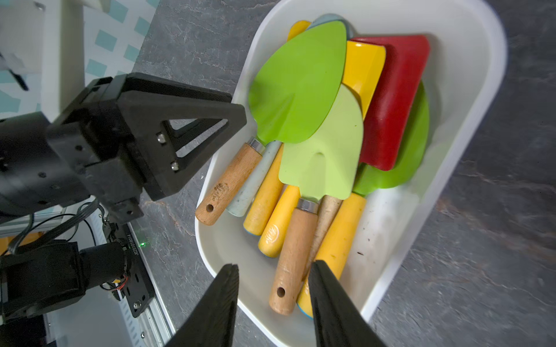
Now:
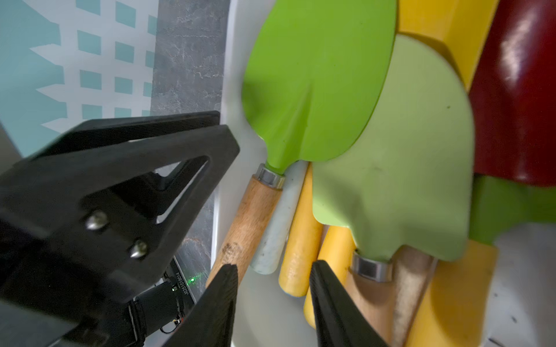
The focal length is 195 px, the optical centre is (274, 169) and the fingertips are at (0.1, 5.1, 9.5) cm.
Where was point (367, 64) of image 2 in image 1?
[324, 97]
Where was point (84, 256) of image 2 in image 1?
[149, 157]
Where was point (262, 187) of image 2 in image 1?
[251, 150]
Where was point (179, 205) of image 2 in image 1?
[202, 146]
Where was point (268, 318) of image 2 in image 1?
[230, 249]
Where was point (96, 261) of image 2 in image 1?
[154, 163]
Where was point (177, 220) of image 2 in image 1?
[197, 157]
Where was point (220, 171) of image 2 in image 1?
[233, 132]
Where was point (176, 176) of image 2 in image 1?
[189, 130]
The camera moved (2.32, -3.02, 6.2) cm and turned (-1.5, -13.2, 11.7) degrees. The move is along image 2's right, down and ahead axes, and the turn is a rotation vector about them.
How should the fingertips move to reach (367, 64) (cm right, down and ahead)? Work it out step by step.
In image 1: (324, 97)
Lens distortion: small
With the camera's turn undone = (324, 97) rotated by (1.5, 13.2, -11.7) degrees = (358, 71)
Shift in x = 358 - 367 = -9 px, too small to triangulate
Depth by eye ~ 9.8 cm
Right of the camera ~ 4.7 cm
Down from the camera ~ -4.9 cm
Offset = (right, down, depth) - fingertips = (4.7, -4.9, 9.8) - (0.1, 5.1, 9.5) = (4.6, -10.0, 0.3) cm
Between the fingers? no
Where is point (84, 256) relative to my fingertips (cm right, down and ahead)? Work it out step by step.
In image 1: (149, 157)
Lens distortion: small
With the camera's turn undone = (149, 157) rotated by (1.5, 13.2, -11.7) degrees = (204, 172)
Shift in x = 204 - 84 = 120 px
Pixels from centre = 204 - 274 = -70 px
Depth = (focal length * move right - pixels from centre * move ahead) / shift = (195 * 2.32 - (-70) * 6.2) / 120 = (452.4 - (-434)) / 120 = 886.4 / 120 = 7.4 cm
Right of the camera ~ -7.2 cm
Down from the camera ~ 3.1 cm
Offset = (right, down, depth) - fingertips = (-7.2, 3.1, 7.4) - (0.1, 5.1, 9.5) = (-7.3, -2.0, -2.1) cm
Between the fingers? no
